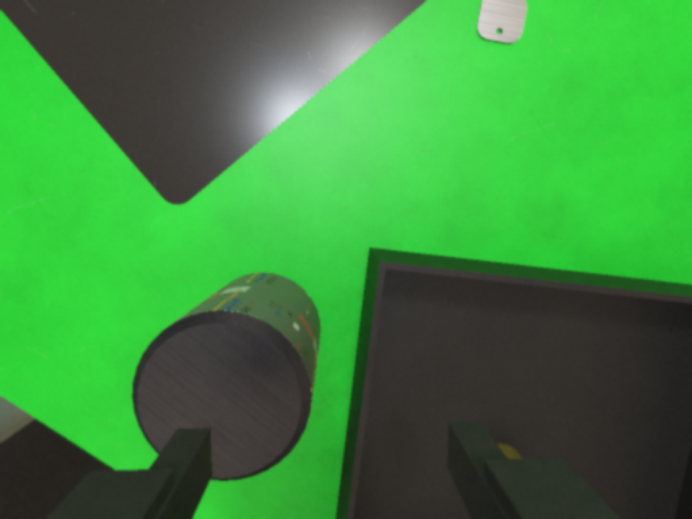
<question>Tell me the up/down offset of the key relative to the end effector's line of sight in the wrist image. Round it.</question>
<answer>0.20m up</answer>
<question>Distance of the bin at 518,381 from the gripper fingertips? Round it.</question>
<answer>0.19m</answer>
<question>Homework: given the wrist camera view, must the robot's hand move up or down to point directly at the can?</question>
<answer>up</answer>
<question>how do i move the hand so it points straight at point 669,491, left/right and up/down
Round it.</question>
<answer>0.24m to the right; 0.11m down</answer>
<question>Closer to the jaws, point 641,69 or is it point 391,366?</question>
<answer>point 391,366</answer>
